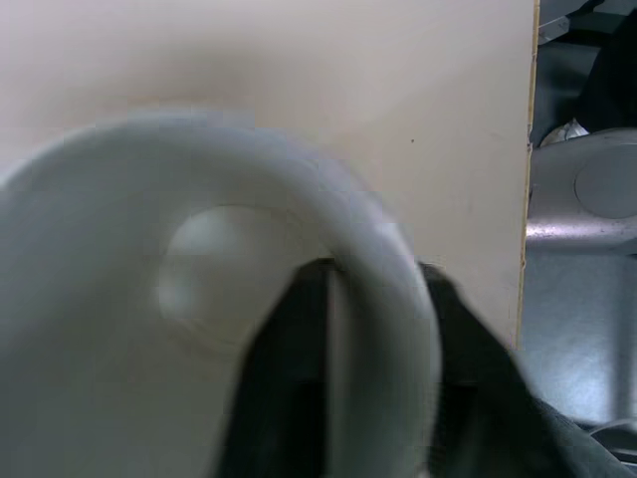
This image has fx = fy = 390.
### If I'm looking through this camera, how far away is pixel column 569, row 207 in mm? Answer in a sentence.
In camera coordinates, pixel column 569, row 207 has a depth of 293 mm.

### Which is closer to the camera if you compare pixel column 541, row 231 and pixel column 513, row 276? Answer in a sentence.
Looking at pixel column 541, row 231 and pixel column 513, row 276, the camera sits closer to pixel column 513, row 276.

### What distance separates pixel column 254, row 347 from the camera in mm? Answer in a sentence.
Seen from the camera, pixel column 254, row 347 lies at a depth of 69 mm.

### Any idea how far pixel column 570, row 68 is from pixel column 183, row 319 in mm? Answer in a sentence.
The distance from pixel column 570, row 68 to pixel column 183, row 319 is 1015 mm.

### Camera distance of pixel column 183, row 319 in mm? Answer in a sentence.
Pixel column 183, row 319 lies at roughly 119 mm from the camera.

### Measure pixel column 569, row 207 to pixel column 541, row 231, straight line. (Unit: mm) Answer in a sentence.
The distance of pixel column 569, row 207 from pixel column 541, row 231 is about 26 mm.

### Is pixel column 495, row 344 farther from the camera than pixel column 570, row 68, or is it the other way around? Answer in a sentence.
In this photo, of pixel column 495, row 344 and pixel column 570, row 68, the more distant one is pixel column 570, row 68.

